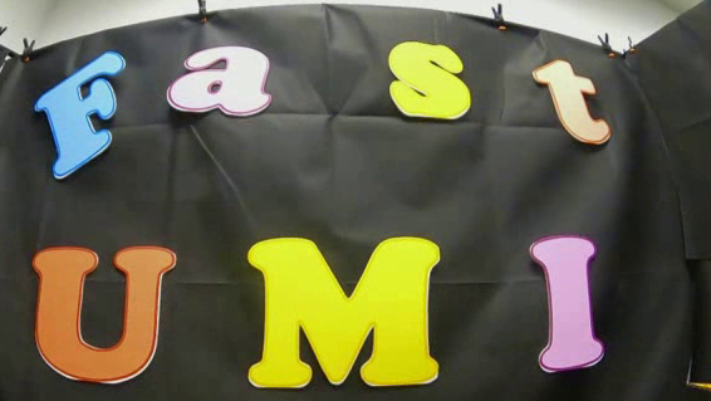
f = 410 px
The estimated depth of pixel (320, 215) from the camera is 73 centimetres.
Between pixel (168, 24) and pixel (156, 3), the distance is 25 centimetres.
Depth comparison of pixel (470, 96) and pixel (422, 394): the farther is pixel (470, 96).
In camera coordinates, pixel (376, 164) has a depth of 80 centimetres.
